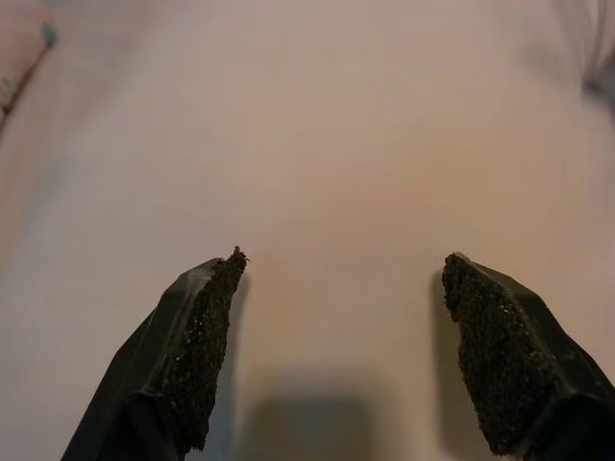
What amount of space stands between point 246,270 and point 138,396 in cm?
5.7

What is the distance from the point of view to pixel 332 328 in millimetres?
109

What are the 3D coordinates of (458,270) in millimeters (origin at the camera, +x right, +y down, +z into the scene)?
(38, 12, 100)

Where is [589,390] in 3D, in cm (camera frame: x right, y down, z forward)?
(4.5, 2.7, 6.3)

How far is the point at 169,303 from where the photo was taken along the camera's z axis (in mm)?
79

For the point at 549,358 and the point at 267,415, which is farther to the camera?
the point at 267,415

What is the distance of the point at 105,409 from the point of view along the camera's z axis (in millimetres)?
62

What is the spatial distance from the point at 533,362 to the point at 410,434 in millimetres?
43

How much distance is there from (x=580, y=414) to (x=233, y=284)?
2.97 inches

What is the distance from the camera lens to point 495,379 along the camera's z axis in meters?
0.078

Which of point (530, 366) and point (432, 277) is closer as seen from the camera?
point (530, 366)

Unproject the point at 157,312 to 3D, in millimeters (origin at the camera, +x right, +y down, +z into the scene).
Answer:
(-31, 17, 77)

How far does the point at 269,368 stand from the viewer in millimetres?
106

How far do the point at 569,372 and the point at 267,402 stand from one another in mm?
70

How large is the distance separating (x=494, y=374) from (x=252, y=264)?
7.0 centimetres

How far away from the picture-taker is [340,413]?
10.1cm

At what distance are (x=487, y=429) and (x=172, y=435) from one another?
0.061m

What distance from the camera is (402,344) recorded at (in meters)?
0.106

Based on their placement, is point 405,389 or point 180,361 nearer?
point 180,361

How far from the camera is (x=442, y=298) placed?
0.111 meters

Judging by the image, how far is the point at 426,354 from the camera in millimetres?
105
